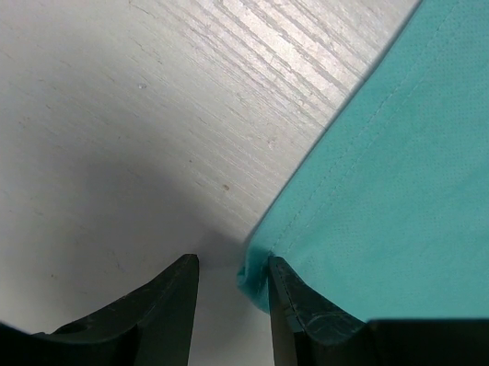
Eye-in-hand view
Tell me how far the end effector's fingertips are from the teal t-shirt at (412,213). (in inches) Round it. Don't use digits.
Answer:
three inches
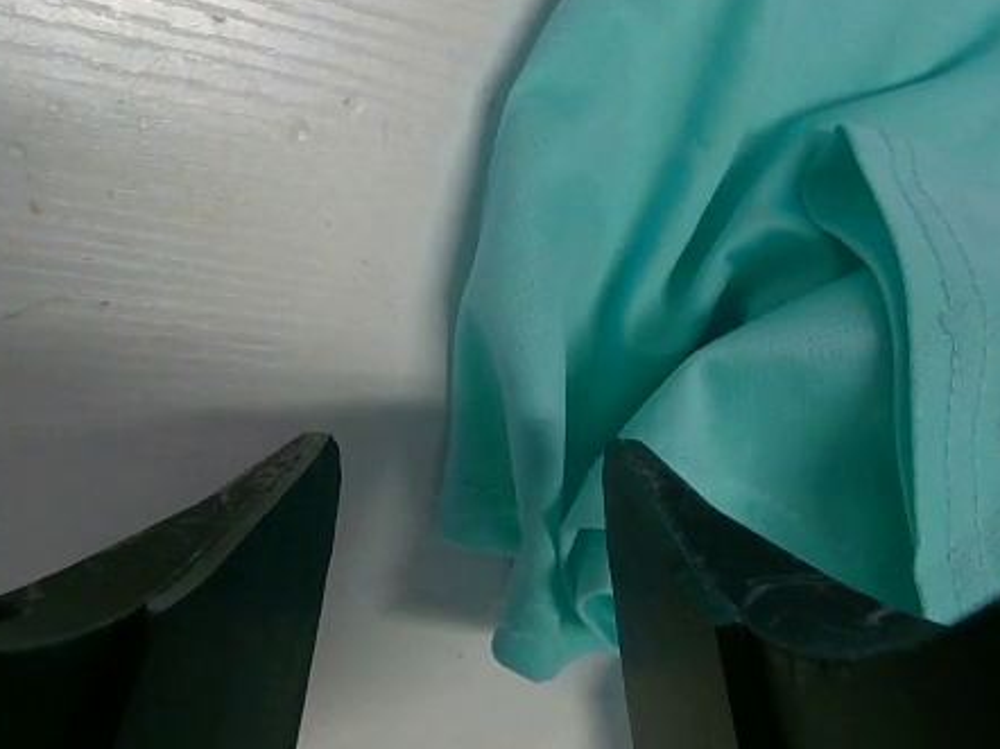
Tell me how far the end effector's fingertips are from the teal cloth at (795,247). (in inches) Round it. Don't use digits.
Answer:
three inches
